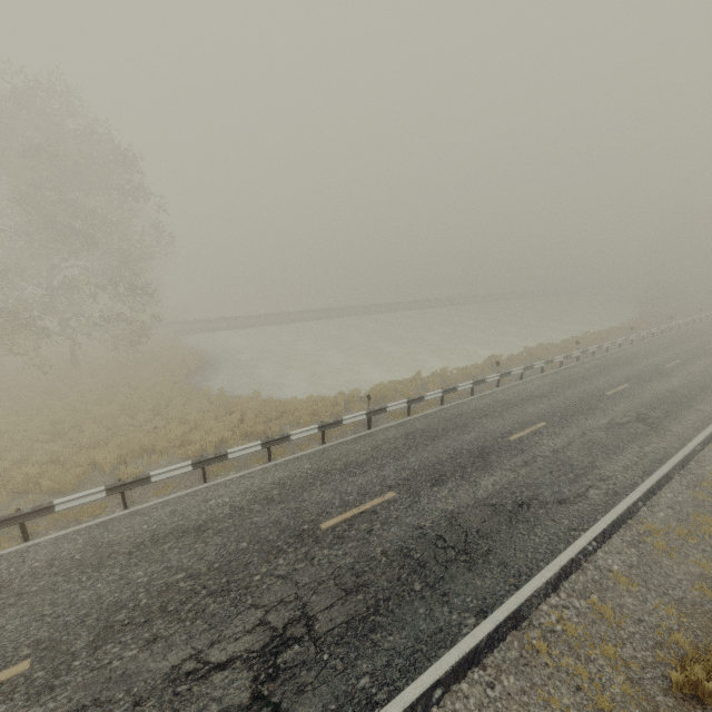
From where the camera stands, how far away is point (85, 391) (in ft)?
62.6

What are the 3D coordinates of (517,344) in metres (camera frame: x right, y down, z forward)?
(13.93, -1.01, 30.64)

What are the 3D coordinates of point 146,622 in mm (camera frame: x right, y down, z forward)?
(-3645, 4631, 6188)

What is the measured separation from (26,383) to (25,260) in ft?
26.2

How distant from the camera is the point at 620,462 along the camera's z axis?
35.7ft

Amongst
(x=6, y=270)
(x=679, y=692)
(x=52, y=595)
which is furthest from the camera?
(x=6, y=270)

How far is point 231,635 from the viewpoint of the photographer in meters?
5.94

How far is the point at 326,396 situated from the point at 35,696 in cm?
1273

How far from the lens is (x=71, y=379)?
20.6 meters

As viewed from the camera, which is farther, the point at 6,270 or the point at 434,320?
the point at 434,320

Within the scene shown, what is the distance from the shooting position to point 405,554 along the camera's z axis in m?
7.54

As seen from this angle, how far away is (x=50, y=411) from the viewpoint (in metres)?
16.2

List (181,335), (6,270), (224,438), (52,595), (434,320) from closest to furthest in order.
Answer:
(52,595), (224,438), (6,270), (181,335), (434,320)

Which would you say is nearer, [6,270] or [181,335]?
[6,270]

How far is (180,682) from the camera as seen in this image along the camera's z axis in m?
5.29

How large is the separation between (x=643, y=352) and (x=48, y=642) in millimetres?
30548

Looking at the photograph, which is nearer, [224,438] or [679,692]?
[679,692]
